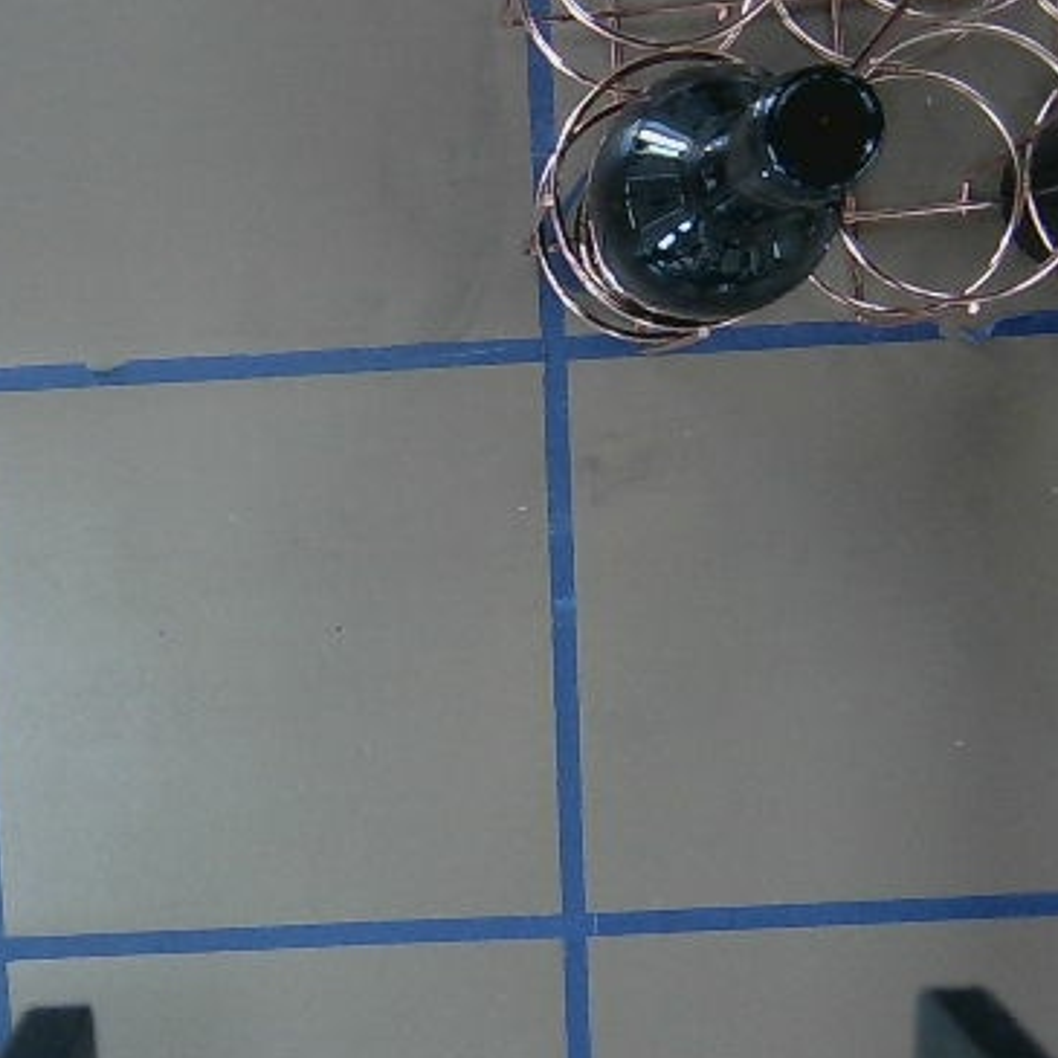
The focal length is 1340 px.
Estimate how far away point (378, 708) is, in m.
0.555
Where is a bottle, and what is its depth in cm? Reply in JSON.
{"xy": [671, 175], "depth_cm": 36.2}
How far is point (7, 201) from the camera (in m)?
0.541
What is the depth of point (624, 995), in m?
0.563
